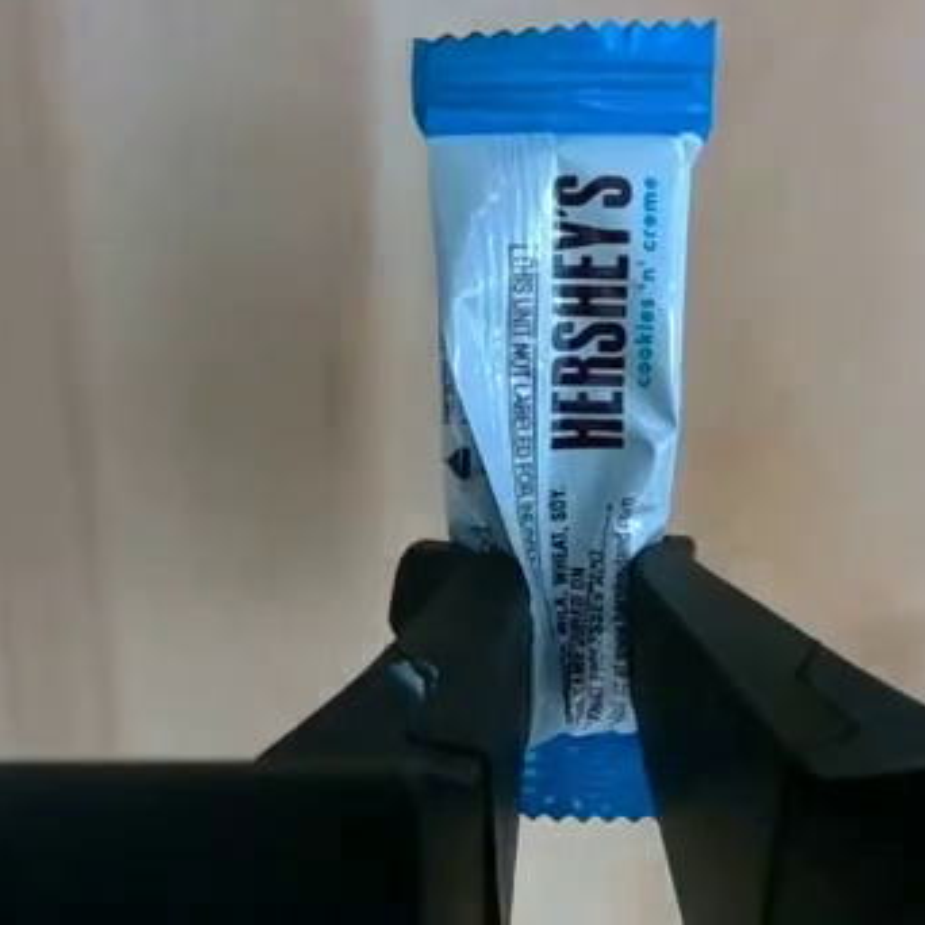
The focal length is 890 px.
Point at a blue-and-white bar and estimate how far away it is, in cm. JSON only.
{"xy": [561, 358], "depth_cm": 9.1}
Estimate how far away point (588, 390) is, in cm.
9.1
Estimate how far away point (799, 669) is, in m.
0.070
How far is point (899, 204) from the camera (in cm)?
13.4
